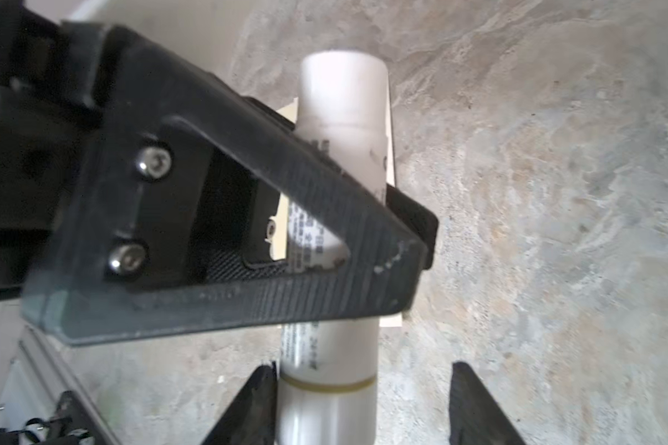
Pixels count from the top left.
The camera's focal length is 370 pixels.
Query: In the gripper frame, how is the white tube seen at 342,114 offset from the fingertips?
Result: Left by 0.2 cm, then up by 5.8 cm, then forward by 2.5 cm.
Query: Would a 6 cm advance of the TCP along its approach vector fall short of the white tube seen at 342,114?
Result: No.
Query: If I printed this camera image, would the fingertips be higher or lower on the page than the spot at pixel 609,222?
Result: Lower.
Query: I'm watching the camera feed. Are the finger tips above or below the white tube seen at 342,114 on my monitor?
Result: Below.
